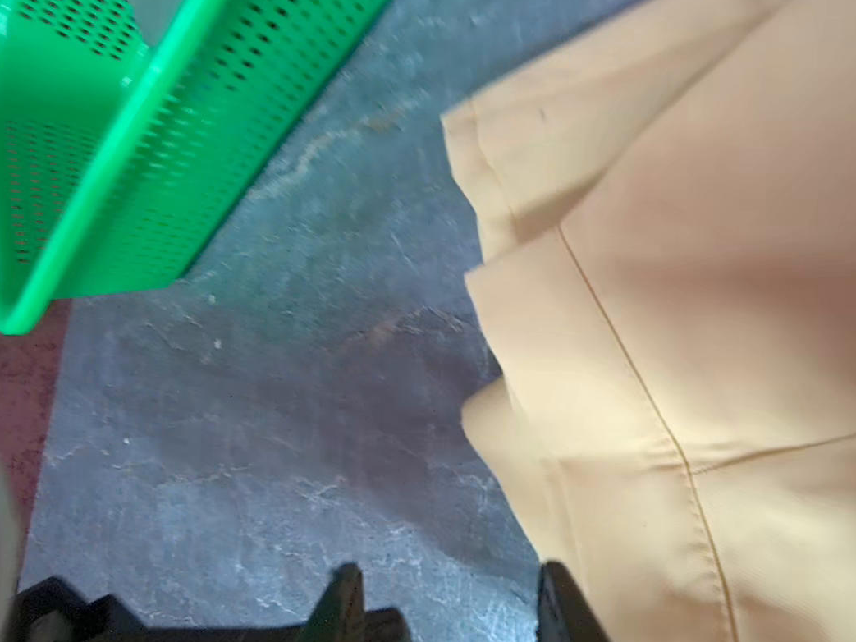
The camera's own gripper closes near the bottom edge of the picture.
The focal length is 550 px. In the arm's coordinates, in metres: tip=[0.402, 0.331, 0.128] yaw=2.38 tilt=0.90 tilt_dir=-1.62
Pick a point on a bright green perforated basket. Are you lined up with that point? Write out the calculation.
Bright green perforated basket: pixel (125, 139)
Going straight down, the gripper lands at: (637, 515)
Gap right in the image ≈ -0.186 m
Gap up in the image ≈ 0.132 m
Image right, in the arm's axes = (cos(yaw), sin(yaw)) = (cos(2.38), sin(2.38)) = (-0.724, 0.690)
Image up, in the arm's axes = (-sin(yaw), cos(yaw)) = (-0.690, -0.724)
Move = gap right × image right + gap up × image up = -0.186 × (-0.724, 0.690) + 0.132 × (-0.690, -0.724) = (0.044, -0.224) m
Target = tip + move = (0.402, 0.331) + (0.044, -0.224) = (0.446, 0.107) m
Length of the move = √(0.044² + (-0.224)²) = 0.228 m
Lined up (within 0.02 m)? 0.228 ≥ 0.02, so no
